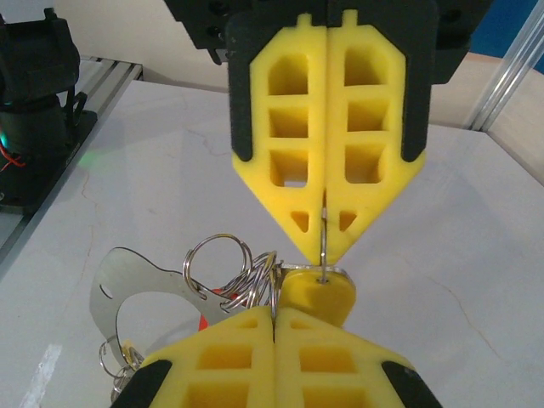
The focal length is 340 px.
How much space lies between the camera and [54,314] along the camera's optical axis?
0.25 meters

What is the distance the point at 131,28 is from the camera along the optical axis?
23.18 inches

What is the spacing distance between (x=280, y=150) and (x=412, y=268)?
1.049 feet

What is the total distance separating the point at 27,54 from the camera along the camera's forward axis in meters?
0.29

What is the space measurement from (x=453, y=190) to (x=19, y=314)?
0.53 m

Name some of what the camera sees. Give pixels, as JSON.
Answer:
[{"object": "keyring", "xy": [119, 276]}]

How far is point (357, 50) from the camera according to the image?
0.272 ft

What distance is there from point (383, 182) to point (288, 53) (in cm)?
4.1

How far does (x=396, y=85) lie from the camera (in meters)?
0.08

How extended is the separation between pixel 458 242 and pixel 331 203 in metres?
0.39

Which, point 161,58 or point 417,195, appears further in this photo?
point 161,58

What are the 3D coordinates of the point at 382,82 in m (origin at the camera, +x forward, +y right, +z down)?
(0.084, 0.029, -0.031)

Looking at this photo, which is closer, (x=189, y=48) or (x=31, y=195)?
(x=31, y=195)

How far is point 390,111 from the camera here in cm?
8.3

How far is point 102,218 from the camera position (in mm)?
331

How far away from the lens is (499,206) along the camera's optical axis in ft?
1.59

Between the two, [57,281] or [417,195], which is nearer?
[57,281]

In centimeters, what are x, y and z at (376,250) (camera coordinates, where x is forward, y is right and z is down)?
(36.9, 11.8, 5.1)
